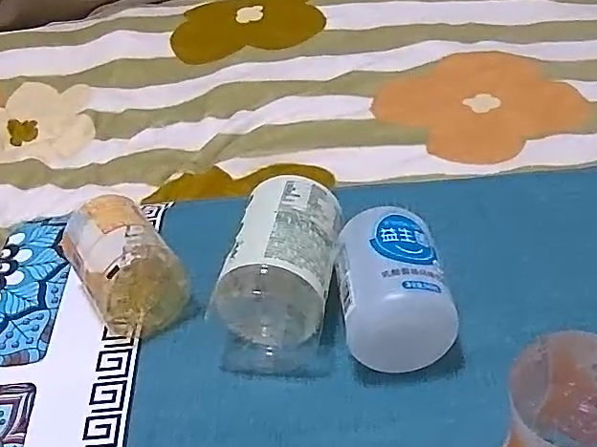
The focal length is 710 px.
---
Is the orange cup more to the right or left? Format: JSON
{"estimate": "right"}

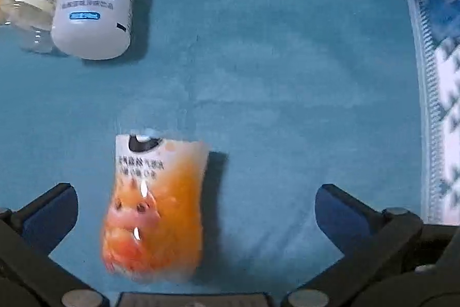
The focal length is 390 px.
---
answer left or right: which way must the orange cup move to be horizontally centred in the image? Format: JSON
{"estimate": "right"}

